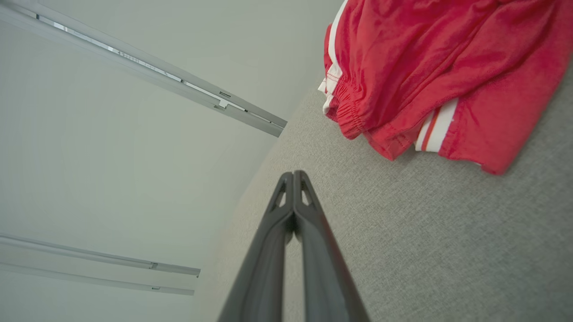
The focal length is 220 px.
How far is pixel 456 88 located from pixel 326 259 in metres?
0.149

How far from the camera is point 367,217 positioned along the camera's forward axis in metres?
0.198

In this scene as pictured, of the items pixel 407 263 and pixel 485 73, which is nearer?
pixel 485 73

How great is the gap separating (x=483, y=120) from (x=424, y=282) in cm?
11.2

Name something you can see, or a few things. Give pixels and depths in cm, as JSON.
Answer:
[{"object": "garment", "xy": [429, 67], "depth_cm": 15.3}]

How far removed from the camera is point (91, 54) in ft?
1.989

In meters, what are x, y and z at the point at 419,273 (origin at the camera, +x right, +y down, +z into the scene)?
(0.093, 0.079, 0.150)

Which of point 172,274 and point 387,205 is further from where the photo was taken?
point 172,274

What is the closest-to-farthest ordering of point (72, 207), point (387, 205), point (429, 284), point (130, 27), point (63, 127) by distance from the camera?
point (429, 284), point (387, 205), point (130, 27), point (63, 127), point (72, 207)

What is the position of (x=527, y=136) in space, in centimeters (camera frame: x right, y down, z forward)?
(13.3, -1.4, 11.5)

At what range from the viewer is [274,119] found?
0.807m

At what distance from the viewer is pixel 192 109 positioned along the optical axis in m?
0.739

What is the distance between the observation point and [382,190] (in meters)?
0.194

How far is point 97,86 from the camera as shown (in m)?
0.658

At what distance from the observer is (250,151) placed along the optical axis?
0.860 m

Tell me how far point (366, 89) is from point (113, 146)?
0.909 m

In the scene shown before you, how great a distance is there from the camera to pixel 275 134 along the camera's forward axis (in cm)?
82.9

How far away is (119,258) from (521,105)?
1498 mm
